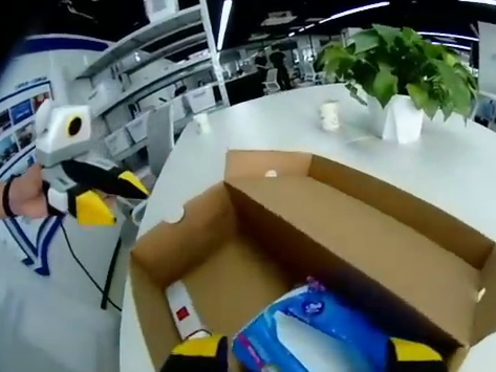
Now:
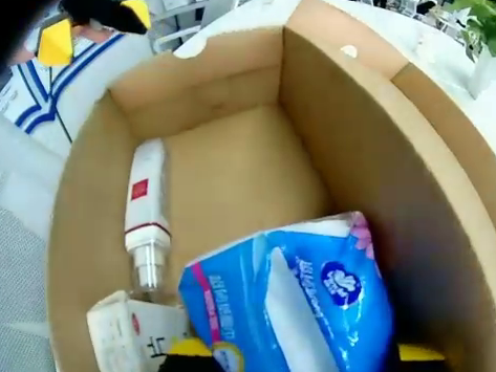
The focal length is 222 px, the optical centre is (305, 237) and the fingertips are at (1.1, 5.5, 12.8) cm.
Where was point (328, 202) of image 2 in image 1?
[296, 275]
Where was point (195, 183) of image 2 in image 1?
[214, 301]
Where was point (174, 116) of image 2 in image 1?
[180, 262]
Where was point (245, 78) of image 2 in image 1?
[215, 221]
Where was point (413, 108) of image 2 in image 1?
[330, 189]
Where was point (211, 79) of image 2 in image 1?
[194, 231]
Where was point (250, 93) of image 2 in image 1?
[222, 231]
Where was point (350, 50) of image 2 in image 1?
[272, 173]
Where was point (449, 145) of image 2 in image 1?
[367, 201]
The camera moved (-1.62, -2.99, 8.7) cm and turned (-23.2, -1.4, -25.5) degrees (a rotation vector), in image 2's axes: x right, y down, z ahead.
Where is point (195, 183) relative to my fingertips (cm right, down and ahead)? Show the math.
In image 1: (214, 301)
Lens distortion: large, but it has little effect on this depth
Without the rotation = (214, 301) rotated by (23.2, 1.4, 25.5) degrees = (221, 168)
Parallax in x = 221 − 195 = 26 px
Pixels from centre = 221 − 305 = -84 px
Depth = (focal length × move right − pixels from centre × move ahead) ÷ parallax = (222 × (-1.62) − (-84) × 8.7) ÷ 26 = (-359.64 − (-730.8)) ÷ 26 = 371.16 ÷ 26 = 14.3 cm
Right of the camera ≈ -8.0 cm
Down from the camera ≈ -3.9 cm
From the fingertips = (right, down, depth) − fingertips = (-8.0, -3.9, 14.3) − (1.1, 5.5, 12.8) = (-9.1, -9.4, 1.5) cm
Would the fingertips close on that exact spot? no
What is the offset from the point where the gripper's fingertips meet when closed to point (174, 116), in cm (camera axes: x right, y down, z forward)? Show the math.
In image 1: (180, 262)
Lens distortion: too large to triangulate
Estimated depth ≈ 14.9 cm
Right of the camera ≈ -11.6 cm
Down from the camera ≈ -10.7 cm
From the fingertips = (right, down, depth) − fingertips = (-11.6, -10.7, 14.9) − (1.1, 5.5, 12.8) = (-12.7, -16.2, 2.1) cm
Would the fingertips close on that exact spot? no
